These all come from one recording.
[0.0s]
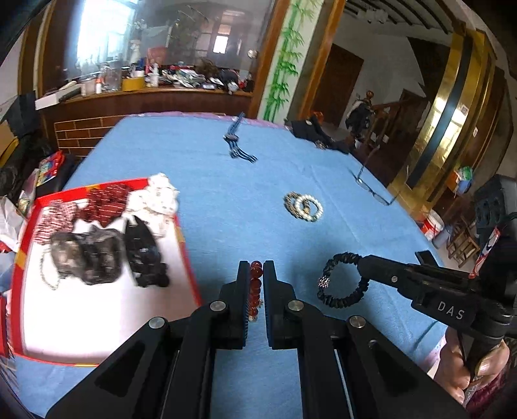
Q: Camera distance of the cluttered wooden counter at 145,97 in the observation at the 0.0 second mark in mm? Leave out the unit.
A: 628
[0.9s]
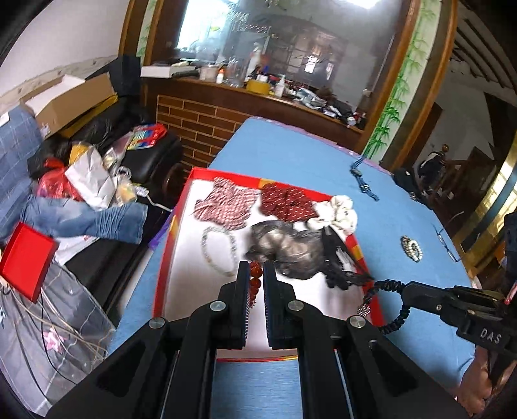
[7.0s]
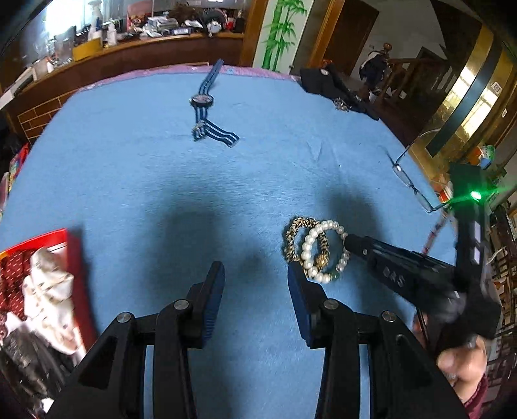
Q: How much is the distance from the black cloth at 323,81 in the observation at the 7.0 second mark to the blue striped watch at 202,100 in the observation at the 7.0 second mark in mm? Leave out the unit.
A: 336
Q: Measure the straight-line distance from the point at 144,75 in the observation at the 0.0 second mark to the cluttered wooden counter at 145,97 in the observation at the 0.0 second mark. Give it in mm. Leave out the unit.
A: 148
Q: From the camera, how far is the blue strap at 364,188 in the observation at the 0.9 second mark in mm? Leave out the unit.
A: 497
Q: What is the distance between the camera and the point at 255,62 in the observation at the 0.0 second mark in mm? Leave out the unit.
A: 761
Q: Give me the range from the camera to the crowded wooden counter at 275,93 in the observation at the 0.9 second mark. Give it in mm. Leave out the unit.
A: 785
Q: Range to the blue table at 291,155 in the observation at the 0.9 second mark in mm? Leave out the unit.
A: 523
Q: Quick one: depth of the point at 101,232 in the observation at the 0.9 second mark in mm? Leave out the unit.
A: 529
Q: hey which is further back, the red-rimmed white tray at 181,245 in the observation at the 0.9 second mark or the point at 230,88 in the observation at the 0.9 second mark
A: point at 230,88 in the observation at the 0.9 second mark
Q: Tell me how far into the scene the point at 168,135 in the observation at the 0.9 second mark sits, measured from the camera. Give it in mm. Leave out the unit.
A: 874
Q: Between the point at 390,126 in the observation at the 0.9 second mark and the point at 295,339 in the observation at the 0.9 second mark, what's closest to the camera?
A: point at 295,339 in the observation at the 0.9 second mark
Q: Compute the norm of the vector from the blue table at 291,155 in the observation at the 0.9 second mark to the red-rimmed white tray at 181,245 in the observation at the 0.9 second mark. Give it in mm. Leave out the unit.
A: 404
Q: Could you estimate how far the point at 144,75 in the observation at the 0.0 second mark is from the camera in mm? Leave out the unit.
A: 626
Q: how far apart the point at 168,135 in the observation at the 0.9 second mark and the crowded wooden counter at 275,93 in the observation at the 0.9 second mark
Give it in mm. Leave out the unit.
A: 560
